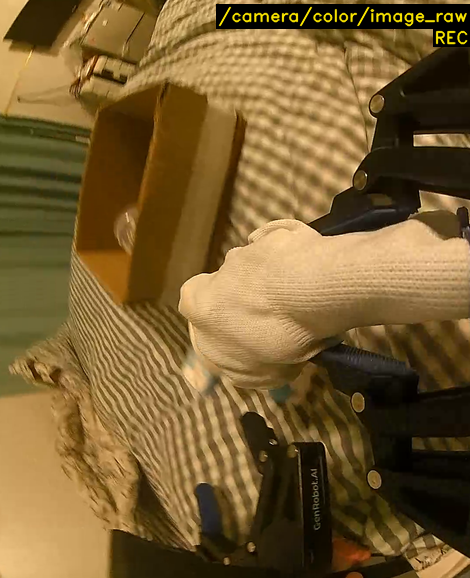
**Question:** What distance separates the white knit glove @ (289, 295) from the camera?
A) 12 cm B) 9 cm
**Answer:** B)

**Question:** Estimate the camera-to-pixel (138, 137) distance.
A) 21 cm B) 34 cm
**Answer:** B)

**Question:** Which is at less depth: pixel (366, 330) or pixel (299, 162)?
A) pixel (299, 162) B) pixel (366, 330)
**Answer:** B)

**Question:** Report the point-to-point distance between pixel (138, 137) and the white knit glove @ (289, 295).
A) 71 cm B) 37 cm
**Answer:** B)

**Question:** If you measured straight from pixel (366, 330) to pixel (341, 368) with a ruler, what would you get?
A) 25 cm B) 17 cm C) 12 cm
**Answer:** C)

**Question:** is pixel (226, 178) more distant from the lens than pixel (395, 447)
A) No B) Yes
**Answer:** B)

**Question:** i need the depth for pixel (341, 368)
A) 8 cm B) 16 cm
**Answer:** A)

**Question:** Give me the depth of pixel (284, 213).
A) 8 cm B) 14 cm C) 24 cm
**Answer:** C)

